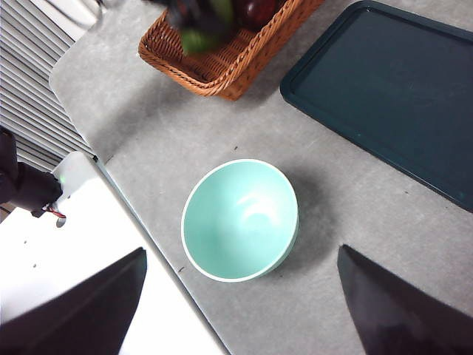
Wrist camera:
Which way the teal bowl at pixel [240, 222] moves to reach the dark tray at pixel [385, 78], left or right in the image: right.
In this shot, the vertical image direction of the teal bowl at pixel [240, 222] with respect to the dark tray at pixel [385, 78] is down.
